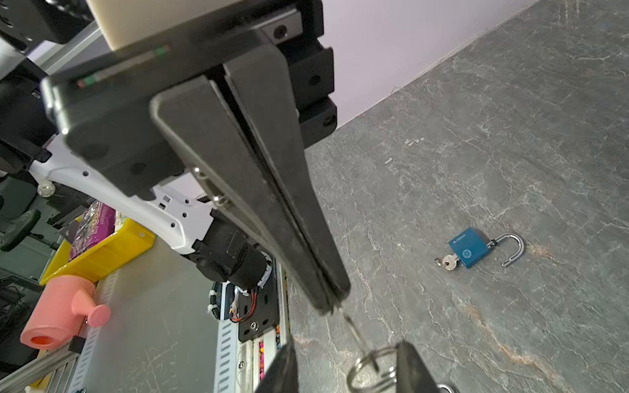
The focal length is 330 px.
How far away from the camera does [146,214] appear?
1.424 feet

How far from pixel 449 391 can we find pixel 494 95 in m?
0.42

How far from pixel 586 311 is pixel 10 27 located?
0.49 metres

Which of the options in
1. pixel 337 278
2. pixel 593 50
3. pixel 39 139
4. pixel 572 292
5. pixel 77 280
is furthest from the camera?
pixel 77 280

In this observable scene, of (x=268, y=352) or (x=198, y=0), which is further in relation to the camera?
(x=268, y=352)

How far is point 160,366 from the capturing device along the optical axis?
0.61 m

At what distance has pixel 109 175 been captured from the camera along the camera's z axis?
0.13m

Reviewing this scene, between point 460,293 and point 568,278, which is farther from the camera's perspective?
point 460,293

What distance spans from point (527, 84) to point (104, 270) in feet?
3.24

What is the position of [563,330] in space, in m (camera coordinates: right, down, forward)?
(0.247, 0.124, 0.311)

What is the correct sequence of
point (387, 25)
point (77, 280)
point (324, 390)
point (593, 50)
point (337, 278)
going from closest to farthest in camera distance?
point (337, 278)
point (324, 390)
point (593, 50)
point (387, 25)
point (77, 280)

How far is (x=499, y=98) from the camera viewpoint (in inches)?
19.87

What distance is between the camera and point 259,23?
0.12 m

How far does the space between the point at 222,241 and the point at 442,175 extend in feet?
1.10

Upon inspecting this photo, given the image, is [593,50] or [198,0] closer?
[198,0]

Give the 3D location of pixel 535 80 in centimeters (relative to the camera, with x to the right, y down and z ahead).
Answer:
(35.6, -17.5, 48.6)

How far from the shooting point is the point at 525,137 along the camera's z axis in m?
0.44

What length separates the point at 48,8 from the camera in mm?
171

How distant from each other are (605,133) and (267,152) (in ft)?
1.57

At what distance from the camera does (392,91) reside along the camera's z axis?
717 mm

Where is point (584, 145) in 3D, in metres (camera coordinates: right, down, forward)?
(0.350, -0.062, 0.390)

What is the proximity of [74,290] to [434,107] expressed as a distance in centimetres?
88.1

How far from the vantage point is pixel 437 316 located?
1.272ft
